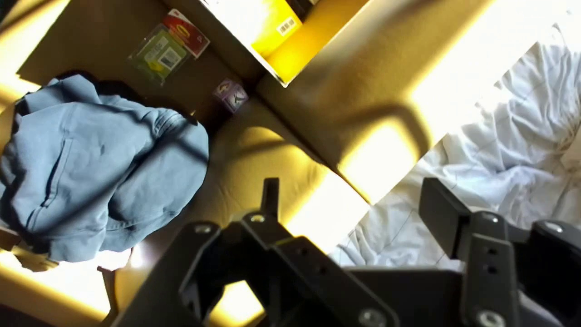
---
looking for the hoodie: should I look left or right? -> Left.
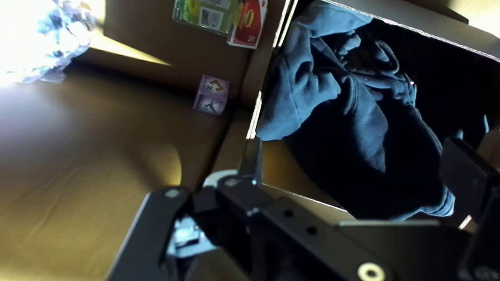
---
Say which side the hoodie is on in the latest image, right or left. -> Right.
